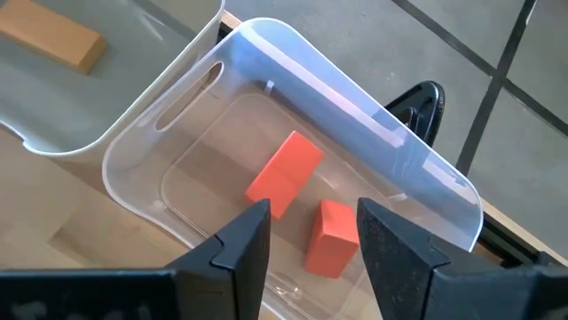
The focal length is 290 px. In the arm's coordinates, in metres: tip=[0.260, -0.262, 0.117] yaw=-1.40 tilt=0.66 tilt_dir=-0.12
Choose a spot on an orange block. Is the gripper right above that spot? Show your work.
Orange block: pixel (334, 243)
Where the gripper would land: (269, 225)
Offset right in the picture ≈ 0.043 m
Offset up in the picture ≈ -0.014 m
Picture right, in the arm's axes = (cos(yaw), sin(yaw)) = (cos(-1.40), sin(-1.40)) = (0.170, -0.985)
Picture up, in the arm's axes = (-sin(yaw), cos(yaw)) = (0.985, 0.170)
Move = offset right × picture right + offset up × picture up = 0.043 × (0.170, -0.985) + (-0.014) × (0.985, 0.170) = (-0.006, -0.045) m
Goal = tip + move = (0.260, -0.262) + (-0.006, -0.045) = (0.254, -0.307) m
Length of the move = √((-0.006)² + (-0.045)²) = 0.045 m
Lined up (within 0.02 m)? 0.045 ≥ 0.02, so no
